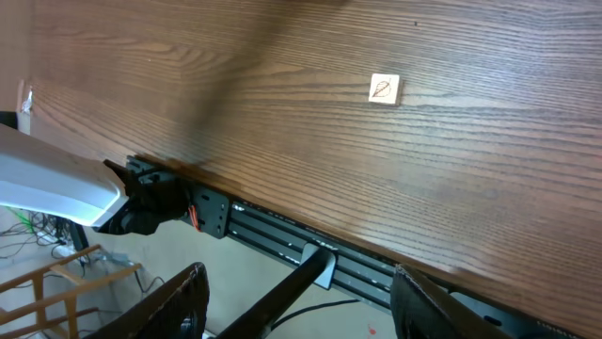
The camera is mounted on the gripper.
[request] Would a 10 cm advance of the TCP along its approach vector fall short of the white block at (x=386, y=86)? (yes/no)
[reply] Yes
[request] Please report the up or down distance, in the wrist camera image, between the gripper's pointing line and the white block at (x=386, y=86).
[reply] 1.5 cm up
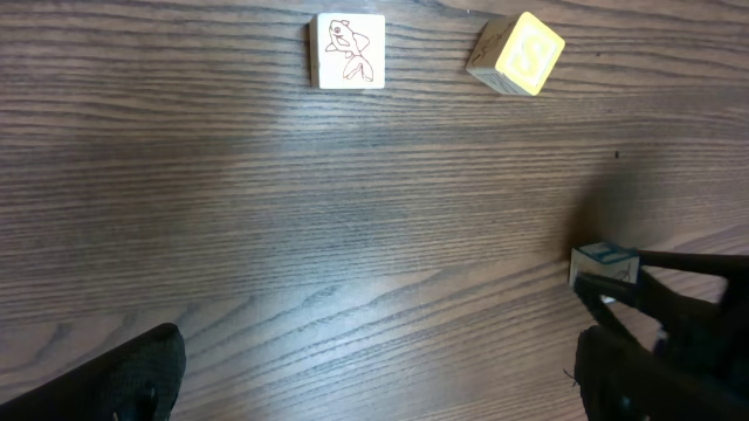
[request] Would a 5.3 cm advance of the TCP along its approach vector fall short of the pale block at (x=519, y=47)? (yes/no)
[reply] Yes
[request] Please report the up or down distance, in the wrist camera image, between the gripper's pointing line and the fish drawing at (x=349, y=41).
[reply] 6.6 cm up
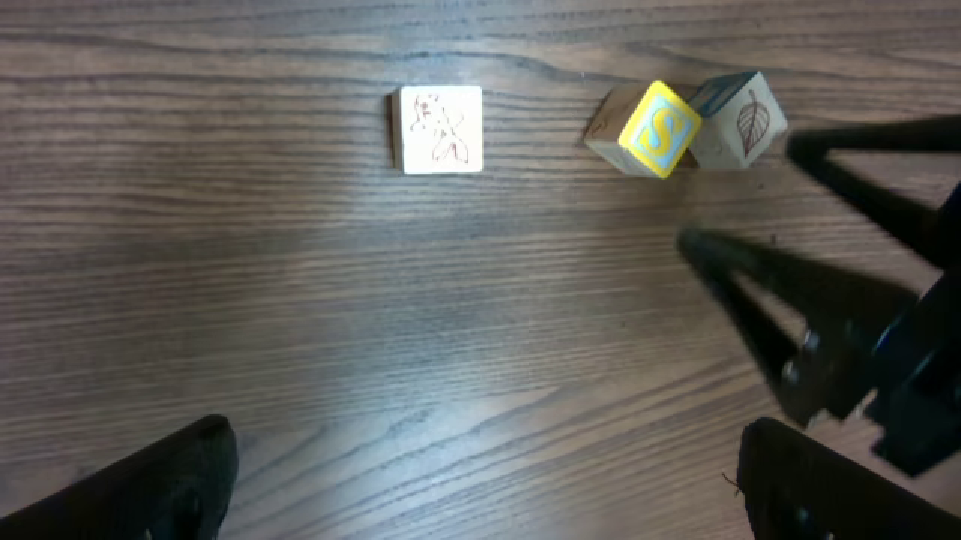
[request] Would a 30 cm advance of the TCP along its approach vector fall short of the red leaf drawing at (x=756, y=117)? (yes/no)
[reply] No
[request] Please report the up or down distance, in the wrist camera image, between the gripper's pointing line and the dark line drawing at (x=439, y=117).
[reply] 4.5 cm up
